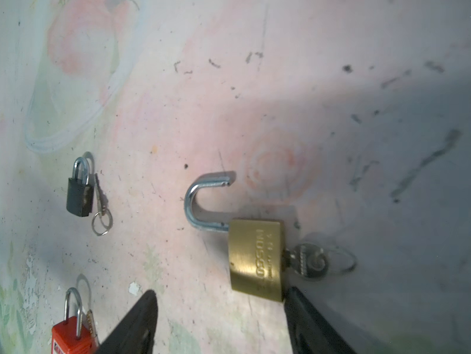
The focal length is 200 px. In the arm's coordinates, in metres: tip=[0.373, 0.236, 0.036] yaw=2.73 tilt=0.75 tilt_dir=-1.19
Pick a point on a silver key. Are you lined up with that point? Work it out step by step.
Silver key: at (309, 262)
Spot straight below the gripper: (228, 289)
Error right in the picture ≈ 0.037 m
Error up in the picture ≈ 0.017 m
Picture right, in the arm's axes = (cos(yaw), sin(yaw)) = (cos(2.73), sin(2.73)) = (-0.916, 0.400)
Picture up, in the arm's axes = (-sin(yaw), cos(yaw)) = (-0.400, -0.916)
Move = error right * picture right + error up * picture up = 0.037 * (-0.916, 0.400) + 0.017 * (-0.400, -0.916) = (-0.041, -0.001) m
New position = tip + move = (0.373, 0.236) + (-0.041, -0.001) = (0.332, 0.235) m
Length of the move = sqrt((-0.041)^2 + (-0.001)^2) = 0.041 m
Lined up (within 0.02 m)? 0.041 >= 0.02, so no
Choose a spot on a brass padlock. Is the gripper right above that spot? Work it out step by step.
Brass padlock: at (255, 257)
Spot straight below the gripper: (228, 289)
Error right in the picture ≈ 0.015 m
Error up in the picture ≈ 0.018 m
Picture right, in the arm's axes = (cos(yaw), sin(yaw)) = (cos(2.73), sin(2.73)) = (-0.916, 0.400)
Picture up, in the arm's axes = (-sin(yaw), cos(yaw)) = (-0.400, -0.916)
Move = error right * picture right + error up * picture up = 0.015 * (-0.916, 0.400) + 0.018 * (-0.400, -0.916) = (-0.021, -0.010) m
New position = tip + move = (0.373, 0.236) + (-0.021, -0.010) = (0.352, 0.226) m
Length of the move = sqrt((-0.021)^2 + (-0.010)^2) = 0.023 m
Lined up (within 0.02 m)? 0.023 >= 0.02, so no
